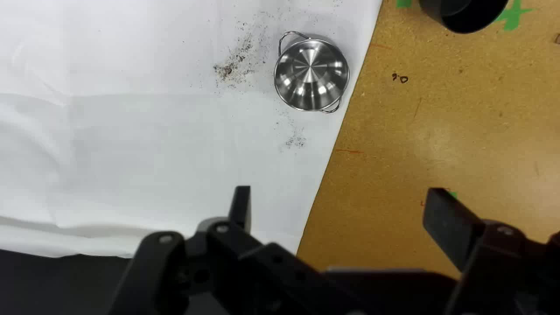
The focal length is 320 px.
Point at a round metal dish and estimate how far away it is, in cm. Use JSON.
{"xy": [312, 64], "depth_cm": 53.2}
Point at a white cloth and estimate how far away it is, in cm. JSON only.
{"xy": [141, 128], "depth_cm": 65.3}
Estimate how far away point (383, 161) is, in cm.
67.2
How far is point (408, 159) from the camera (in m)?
0.665
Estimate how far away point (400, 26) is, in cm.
51.7
